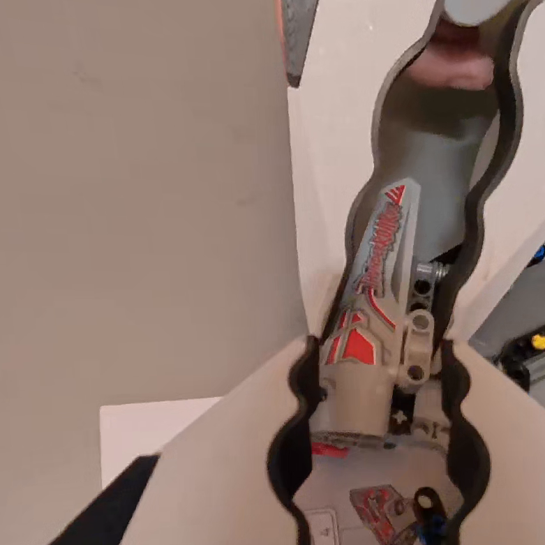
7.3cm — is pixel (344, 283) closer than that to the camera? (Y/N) N.
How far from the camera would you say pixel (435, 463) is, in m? 0.184m.
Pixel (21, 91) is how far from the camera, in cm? 24.2cm.
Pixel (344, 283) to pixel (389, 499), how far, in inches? 3.2in.
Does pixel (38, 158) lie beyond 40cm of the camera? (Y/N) N.
